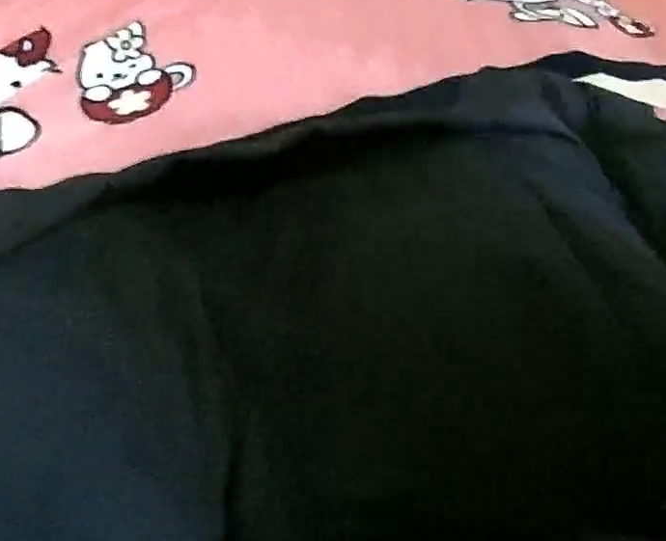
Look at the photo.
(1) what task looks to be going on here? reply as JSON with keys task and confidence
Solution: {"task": "handling or folding a dark piece of fabric", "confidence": "low"}
(2) Which is nearer in depth, the spot near <348, 362> or the spot near <269, 14>?
Solution: spot near <348, 362>
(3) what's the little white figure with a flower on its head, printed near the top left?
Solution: a cartoon cat-like character
(4) Assess if the point at <588, 333> is at a larger distance from the camera than the point at <409, 509>.
Solution: Yep
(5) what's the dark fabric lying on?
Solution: The dark fabric is lying on a pink cloth printed with cartoon characters.
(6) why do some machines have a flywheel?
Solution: A flywheel stores rotational energy and smooths out changes in speed.
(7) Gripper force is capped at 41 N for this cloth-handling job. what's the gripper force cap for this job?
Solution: 41 N
